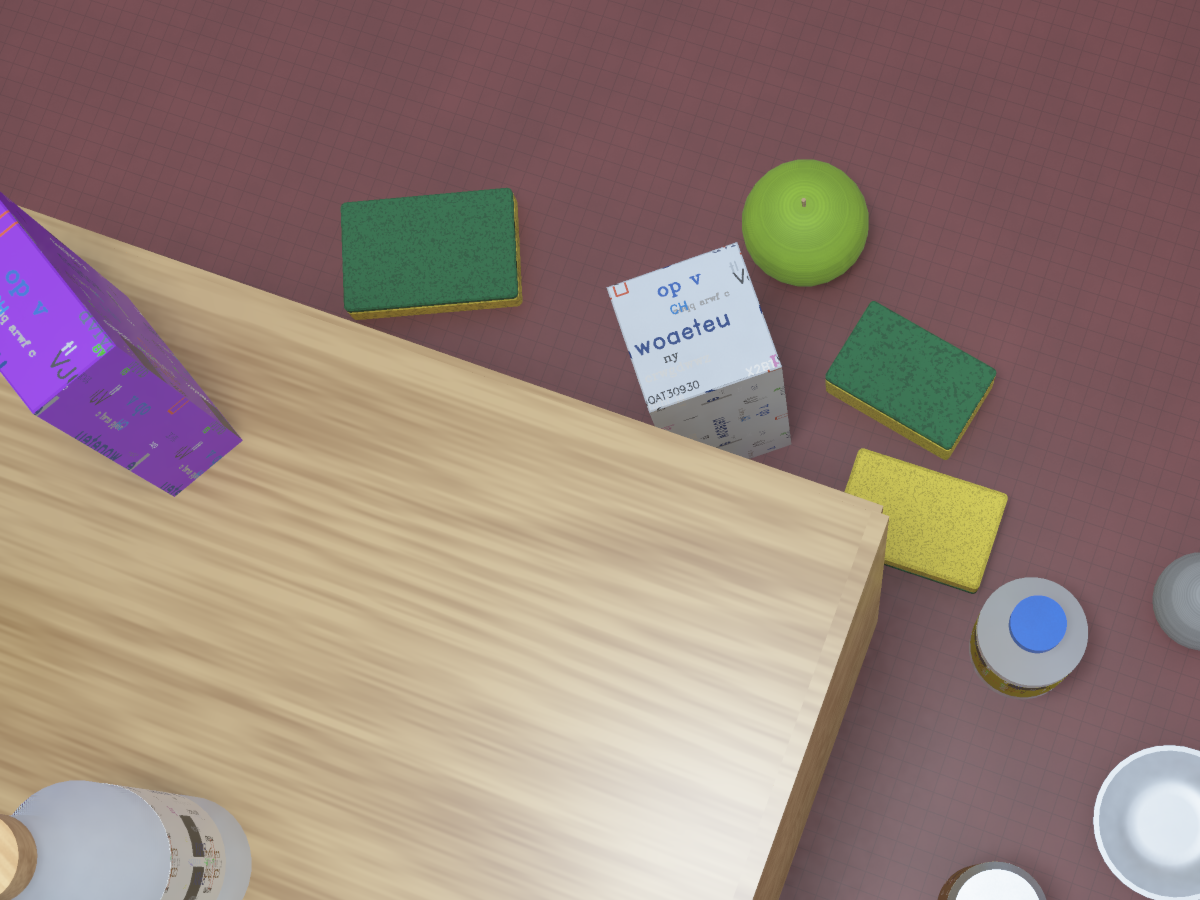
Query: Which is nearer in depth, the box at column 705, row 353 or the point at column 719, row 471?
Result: The point at column 719, row 471
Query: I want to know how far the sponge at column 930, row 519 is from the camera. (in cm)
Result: 128.0 cm
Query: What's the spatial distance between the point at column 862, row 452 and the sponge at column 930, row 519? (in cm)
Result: 5.7 cm
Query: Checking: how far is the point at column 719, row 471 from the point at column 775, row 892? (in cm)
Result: 32.4 cm
